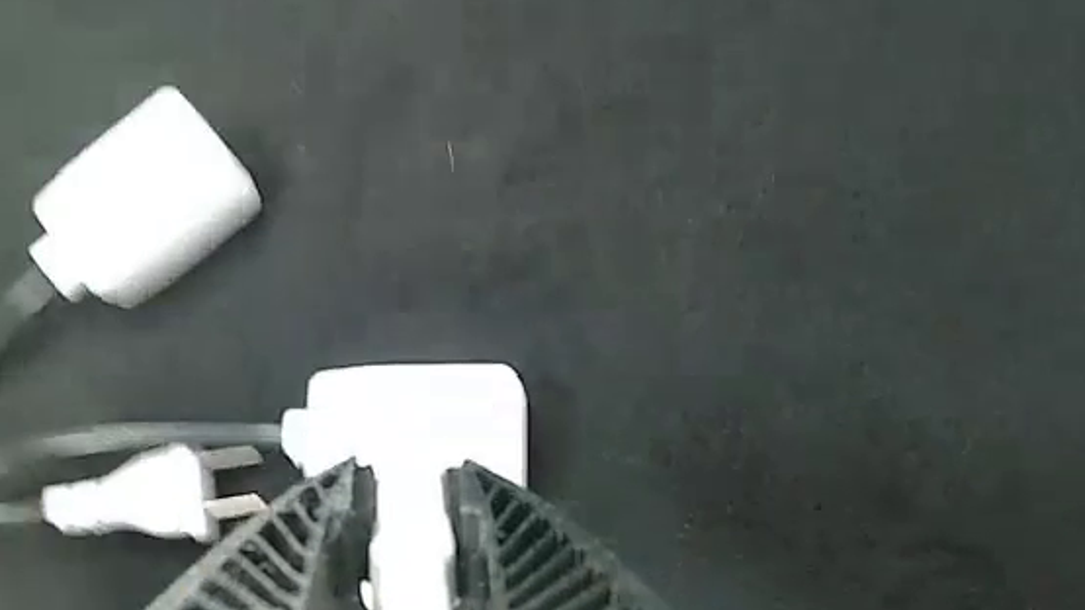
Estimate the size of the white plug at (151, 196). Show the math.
Physical span ≈ 5.7 cm
Edge pixels: (50, 278), (221, 141)
Apparent span = √((221 - 50)² + (278 - 141)²) = 219 px
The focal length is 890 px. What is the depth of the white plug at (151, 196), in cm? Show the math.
Distance from the camera = focal length × physical span / apparent span = 890 × 5.7 / 219 = 23.2 cm
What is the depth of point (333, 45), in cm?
24.5
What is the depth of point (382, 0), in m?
0.245
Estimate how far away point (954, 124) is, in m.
0.215
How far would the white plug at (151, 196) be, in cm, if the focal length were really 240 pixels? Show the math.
Distance from the camera = focal length × physical span / apparent span = 240 × 5.7 / 219 = 6.2 cm
